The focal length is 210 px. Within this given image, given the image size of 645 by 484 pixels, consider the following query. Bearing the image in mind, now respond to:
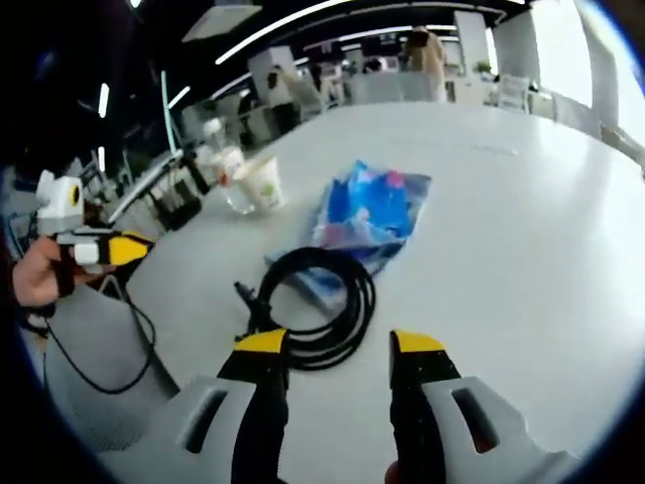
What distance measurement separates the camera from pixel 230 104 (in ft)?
11.649

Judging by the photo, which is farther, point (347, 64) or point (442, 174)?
point (347, 64)

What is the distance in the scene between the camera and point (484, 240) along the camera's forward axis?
195 millimetres

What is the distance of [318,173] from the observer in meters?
0.403

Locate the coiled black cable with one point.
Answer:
(306,305)

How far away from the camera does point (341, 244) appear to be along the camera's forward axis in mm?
209

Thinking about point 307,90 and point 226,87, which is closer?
point 307,90

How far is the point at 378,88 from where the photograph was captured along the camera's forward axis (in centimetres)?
90.9

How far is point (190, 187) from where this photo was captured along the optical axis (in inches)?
58.83

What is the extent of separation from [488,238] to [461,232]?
1.37 inches

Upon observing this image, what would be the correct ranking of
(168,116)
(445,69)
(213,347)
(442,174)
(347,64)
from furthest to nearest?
(347,64) → (445,69) → (168,116) → (442,174) → (213,347)

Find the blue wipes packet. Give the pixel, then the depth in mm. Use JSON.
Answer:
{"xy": [372, 207], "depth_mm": 247}

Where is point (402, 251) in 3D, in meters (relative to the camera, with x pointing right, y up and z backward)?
(0.073, -0.016, -0.217)

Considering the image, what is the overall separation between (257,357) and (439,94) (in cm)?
295.6

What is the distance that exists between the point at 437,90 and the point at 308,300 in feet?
9.391

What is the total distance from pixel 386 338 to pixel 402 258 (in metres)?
0.086

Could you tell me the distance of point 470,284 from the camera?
0.166 m

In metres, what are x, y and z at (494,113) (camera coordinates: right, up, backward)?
(0.622, 0.475, -0.541)

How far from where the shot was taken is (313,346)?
0.499 ft
